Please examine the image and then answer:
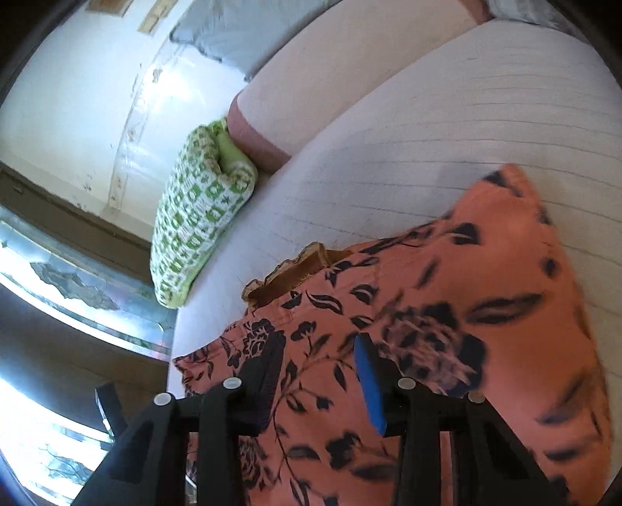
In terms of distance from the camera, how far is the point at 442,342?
0.111 meters

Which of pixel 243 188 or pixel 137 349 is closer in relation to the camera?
pixel 243 188

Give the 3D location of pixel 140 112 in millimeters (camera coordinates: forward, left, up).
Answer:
(593, 700, 644)

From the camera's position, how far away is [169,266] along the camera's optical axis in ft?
1.923

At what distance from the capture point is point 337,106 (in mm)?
441

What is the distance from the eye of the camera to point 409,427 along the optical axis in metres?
0.055

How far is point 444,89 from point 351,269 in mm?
305

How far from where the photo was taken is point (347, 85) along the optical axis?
1.317 feet

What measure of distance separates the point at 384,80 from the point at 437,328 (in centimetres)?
52.7

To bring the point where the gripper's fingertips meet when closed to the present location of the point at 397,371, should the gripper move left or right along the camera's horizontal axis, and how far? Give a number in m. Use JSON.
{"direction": "right", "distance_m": 0.031}

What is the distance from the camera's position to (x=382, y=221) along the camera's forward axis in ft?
0.762

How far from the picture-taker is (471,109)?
18.5 centimetres

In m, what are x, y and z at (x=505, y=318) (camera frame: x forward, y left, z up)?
(0.088, -0.093, -0.022)

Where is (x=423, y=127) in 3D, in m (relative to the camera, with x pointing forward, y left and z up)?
(0.237, -0.137, 0.184)

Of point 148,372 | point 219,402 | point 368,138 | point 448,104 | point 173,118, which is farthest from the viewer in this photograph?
point 148,372

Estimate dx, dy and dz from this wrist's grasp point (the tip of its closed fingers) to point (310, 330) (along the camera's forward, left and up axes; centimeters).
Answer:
(7.2, 0.5, -1.3)

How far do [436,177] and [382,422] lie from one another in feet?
0.720

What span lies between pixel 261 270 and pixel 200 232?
28.2cm

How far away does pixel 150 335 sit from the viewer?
922 mm

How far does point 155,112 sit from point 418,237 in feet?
3.382

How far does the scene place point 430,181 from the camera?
0.203 m

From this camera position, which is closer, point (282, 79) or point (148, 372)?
point (282, 79)

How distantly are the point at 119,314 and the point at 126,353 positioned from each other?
0.630 feet

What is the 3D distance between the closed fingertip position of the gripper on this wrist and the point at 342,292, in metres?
0.075

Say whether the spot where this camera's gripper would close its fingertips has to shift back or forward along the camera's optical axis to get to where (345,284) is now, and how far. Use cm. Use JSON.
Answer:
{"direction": "forward", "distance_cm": 6.9}

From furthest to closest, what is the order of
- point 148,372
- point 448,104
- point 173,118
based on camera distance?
point 148,372 → point 173,118 → point 448,104

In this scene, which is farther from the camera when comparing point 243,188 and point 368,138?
point 243,188
